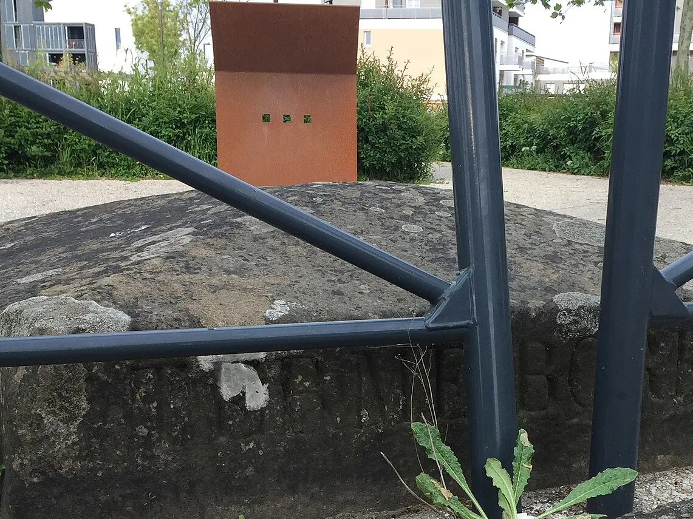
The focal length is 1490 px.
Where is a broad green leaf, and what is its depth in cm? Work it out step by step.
Position in the image: (594, 488)
Opposite edges: (539, 516), (635, 470)
Apparent size = sqrt((635 - 539)^2 + (516 - 470)^2) = 106 px
Real size: about 9.6 cm
Distance = focal length * real size / apparent size = 1490 * 9.6 / 106 = 134.9 cm
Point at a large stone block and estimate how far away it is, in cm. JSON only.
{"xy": [334, 394], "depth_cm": 152.5}
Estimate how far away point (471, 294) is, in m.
1.37
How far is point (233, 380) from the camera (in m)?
1.48
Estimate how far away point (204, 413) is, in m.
1.48
